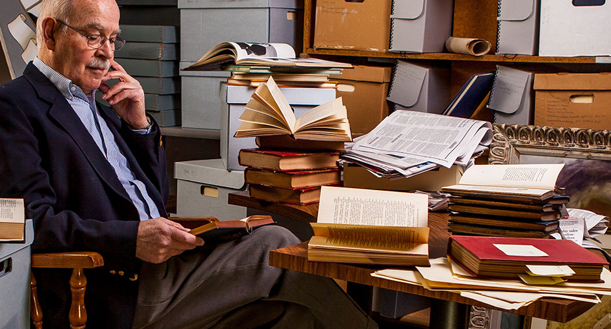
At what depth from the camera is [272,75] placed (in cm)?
221

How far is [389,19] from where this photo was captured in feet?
8.72

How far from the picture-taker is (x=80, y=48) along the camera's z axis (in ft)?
5.69

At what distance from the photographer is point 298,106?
2.26 m

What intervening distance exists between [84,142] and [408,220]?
800 mm

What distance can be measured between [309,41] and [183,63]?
0.57m

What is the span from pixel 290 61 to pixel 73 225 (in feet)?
3.10

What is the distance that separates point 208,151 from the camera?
3234 millimetres

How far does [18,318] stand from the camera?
4.35 ft

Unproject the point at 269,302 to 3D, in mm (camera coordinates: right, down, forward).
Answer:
(-80, 307, 1595)

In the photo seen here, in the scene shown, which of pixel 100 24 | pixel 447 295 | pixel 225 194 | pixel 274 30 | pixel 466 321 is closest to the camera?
pixel 447 295

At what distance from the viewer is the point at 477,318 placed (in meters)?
2.32

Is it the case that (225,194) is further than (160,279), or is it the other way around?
(225,194)

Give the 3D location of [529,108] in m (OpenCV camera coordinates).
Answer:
(0.75, -0.19, 2.51)

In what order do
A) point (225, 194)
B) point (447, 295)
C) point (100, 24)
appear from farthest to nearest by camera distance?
point (225, 194), point (100, 24), point (447, 295)

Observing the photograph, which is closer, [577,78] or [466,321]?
[466,321]

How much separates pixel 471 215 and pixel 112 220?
2.47 ft

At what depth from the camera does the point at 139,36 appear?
3.15 metres

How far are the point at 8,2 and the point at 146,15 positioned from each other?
593 millimetres

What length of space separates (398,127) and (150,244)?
0.86m

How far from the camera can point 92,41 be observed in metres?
1.75

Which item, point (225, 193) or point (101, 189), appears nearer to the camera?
point (101, 189)

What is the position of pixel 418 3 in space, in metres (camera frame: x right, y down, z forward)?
(0.39, -0.56, 2.58)
